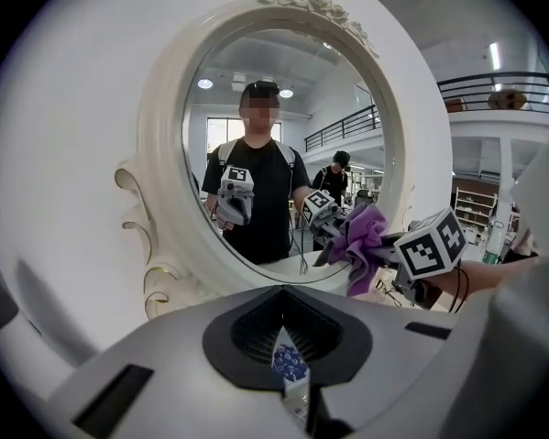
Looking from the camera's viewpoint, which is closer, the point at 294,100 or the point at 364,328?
the point at 364,328

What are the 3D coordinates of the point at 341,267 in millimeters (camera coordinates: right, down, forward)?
(155, 111, 292)

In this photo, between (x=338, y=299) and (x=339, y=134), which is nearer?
(x=338, y=299)

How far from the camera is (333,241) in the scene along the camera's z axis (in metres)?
0.29

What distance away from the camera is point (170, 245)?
145mm

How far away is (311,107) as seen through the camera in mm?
4517

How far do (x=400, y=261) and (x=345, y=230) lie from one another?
0.427 feet

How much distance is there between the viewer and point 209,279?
0.556ft

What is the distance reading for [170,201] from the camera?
0.439ft

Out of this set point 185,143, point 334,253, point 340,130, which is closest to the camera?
point 185,143

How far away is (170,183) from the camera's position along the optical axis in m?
0.13

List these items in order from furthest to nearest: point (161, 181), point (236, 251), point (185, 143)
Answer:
1. point (236, 251)
2. point (185, 143)
3. point (161, 181)

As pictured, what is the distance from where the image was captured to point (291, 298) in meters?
0.09

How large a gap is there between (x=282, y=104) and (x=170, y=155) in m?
6.56

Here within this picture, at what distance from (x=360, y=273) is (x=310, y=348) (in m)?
0.24

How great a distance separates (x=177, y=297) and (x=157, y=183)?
15.7cm

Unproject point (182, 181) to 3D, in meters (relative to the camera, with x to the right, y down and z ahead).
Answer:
(-0.105, -0.043, 0.141)

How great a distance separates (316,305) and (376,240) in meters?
0.24

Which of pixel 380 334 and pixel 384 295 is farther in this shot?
pixel 384 295

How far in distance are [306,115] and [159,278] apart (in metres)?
6.63

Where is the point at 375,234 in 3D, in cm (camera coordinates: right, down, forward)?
(20.1, 2.9, 23.8)

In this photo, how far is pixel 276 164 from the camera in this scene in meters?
0.60

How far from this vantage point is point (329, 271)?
0.29 metres
